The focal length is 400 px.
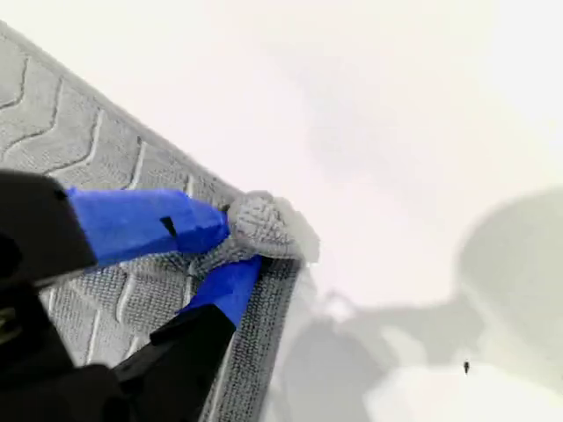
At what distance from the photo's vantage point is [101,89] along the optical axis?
0.135 m

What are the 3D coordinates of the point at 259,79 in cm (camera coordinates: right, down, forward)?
(-0.7, -3.7, 11.4)

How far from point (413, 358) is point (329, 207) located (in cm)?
4.8

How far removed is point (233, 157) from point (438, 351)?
80mm

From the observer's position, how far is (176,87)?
0.407 ft

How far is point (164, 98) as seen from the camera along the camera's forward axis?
126 millimetres

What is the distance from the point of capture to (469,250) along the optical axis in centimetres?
10.1

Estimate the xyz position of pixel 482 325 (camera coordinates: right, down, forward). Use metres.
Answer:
(0.051, 0.030, 0.103)

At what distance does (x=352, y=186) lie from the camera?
107 mm

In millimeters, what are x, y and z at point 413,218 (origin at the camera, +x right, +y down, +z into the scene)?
(34, 2, 105)

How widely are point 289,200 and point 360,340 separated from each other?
4.6 cm

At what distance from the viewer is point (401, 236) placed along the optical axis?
0.106 metres

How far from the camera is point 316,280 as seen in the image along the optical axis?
4.63 inches

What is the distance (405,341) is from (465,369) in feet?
0.055

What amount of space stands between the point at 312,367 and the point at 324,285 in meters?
0.027

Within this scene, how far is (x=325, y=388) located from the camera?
0.399ft

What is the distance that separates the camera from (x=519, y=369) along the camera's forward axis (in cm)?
10.2

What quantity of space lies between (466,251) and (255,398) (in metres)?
0.083
